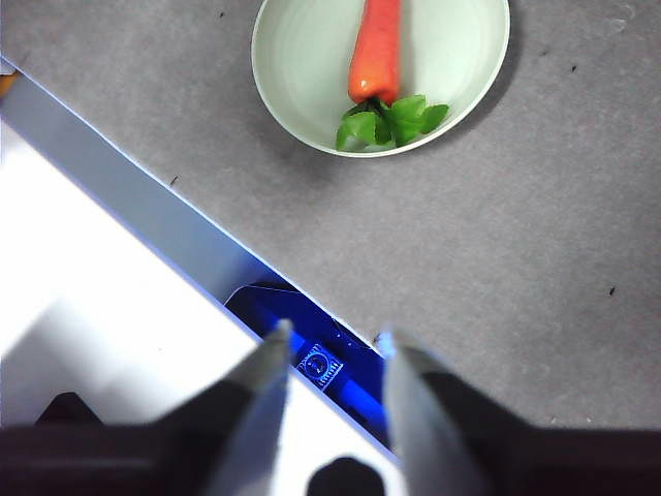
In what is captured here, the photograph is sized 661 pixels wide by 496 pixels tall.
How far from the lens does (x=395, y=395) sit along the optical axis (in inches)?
3.55

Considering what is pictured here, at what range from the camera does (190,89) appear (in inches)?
16.26

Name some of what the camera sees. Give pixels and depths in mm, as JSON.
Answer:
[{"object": "carrot", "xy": [377, 53], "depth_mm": 340}, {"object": "green plate", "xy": [301, 72], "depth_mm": 394}]

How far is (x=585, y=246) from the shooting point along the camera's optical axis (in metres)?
0.321

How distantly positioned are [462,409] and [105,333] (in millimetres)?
375

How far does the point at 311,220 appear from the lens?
36.7 centimetres

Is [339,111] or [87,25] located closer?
[339,111]

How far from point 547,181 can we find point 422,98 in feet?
0.354

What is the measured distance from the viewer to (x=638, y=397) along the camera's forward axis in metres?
0.298

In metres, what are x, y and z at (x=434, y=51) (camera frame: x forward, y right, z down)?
(0.370, 0.076, -0.155)

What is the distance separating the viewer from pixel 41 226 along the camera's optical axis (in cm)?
43.6

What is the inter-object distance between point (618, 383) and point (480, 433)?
0.298 m

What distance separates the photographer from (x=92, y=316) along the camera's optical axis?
0.392 meters

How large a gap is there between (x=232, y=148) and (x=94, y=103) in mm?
148

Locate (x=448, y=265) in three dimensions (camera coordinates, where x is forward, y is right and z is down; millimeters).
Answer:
(339, 80, 13)

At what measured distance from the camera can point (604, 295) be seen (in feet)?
1.026

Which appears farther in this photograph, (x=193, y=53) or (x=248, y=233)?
(x=193, y=53)

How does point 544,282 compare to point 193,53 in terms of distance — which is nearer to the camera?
point 544,282
